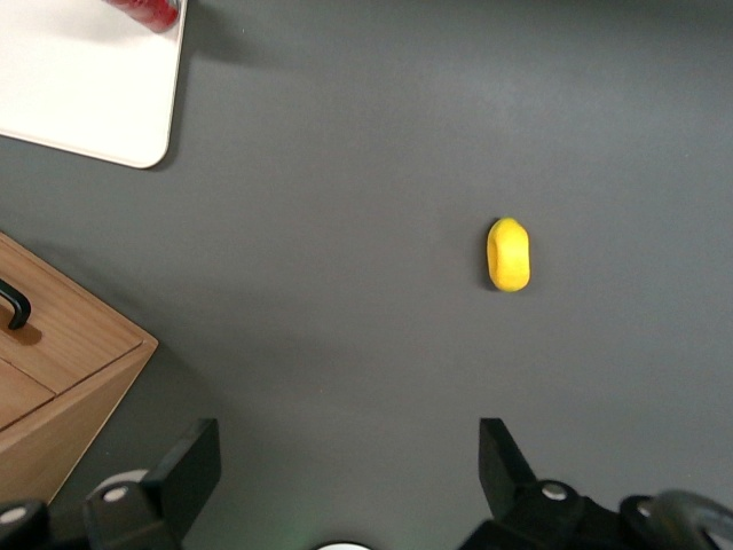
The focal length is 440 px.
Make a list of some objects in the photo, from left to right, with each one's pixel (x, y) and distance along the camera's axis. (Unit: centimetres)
wooden drawer box: [63, 374], 43.4 cm
white tray: [84, 77], 50.0 cm
yellow oval object: [507, 242], 49.2 cm

